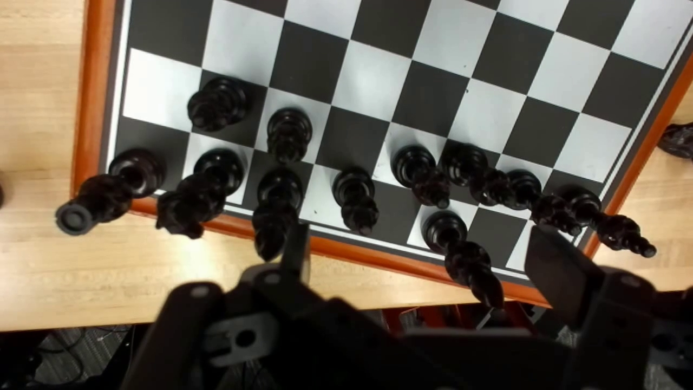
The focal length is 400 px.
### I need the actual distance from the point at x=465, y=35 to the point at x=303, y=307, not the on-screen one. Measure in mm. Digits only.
201

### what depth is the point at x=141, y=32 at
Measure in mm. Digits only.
223

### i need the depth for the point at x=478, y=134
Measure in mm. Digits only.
255

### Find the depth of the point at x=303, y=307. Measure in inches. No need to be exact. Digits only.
4

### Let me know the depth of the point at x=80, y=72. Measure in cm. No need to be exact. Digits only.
23

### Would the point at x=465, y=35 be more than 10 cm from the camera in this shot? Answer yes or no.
yes

